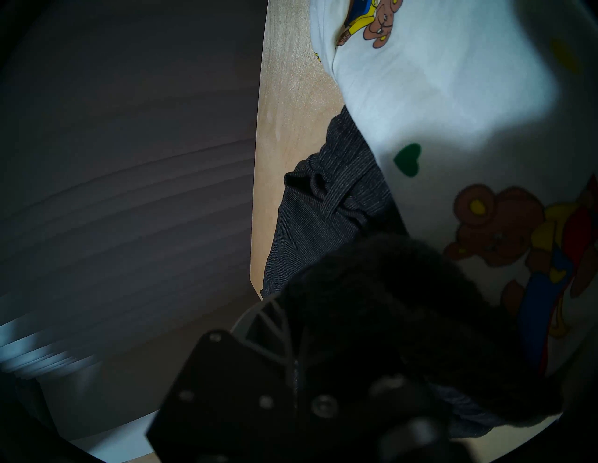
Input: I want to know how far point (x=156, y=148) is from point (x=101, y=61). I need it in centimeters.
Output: about 31.3 centimeters
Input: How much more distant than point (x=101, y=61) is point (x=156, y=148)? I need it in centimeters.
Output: about 27.2 centimeters
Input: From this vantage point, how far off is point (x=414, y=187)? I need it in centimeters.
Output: about 7.1 centimeters
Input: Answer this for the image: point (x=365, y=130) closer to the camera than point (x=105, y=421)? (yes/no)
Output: yes
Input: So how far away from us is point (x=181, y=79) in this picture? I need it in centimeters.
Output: about 58.8 centimeters
